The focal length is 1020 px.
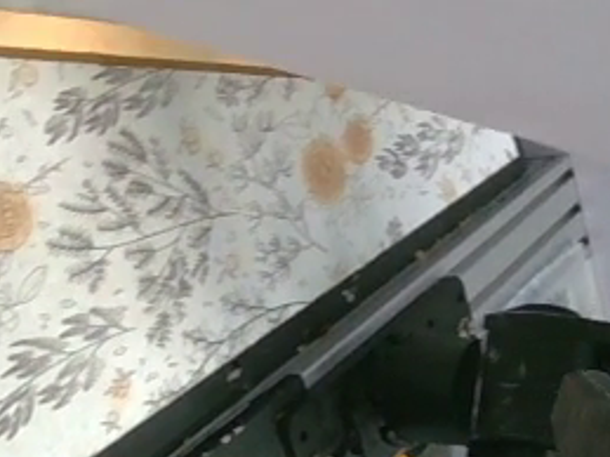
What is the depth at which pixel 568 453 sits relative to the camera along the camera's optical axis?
0.144 m

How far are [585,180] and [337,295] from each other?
1.108ft

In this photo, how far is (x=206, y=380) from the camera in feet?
1.677

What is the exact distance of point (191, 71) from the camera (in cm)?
51.7

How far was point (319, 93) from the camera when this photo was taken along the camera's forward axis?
1.955ft

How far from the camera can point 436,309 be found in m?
0.661

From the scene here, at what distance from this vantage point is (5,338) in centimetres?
42.2

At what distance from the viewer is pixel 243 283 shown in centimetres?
53.7

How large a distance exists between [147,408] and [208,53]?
17.5cm

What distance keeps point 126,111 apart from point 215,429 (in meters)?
0.166

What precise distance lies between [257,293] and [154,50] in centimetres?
14.5

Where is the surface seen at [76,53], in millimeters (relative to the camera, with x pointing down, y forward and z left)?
(-76, 441, 100)

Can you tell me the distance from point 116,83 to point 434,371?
23.7 centimetres

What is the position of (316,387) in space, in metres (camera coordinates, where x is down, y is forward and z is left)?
(0.089, 0.563, -0.006)

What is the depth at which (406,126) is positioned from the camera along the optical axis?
66.7 cm

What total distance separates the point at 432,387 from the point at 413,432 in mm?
34

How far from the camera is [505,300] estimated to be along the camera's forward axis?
0.746m

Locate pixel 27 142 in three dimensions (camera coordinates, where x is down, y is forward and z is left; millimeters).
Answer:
(-37, 438, 121)
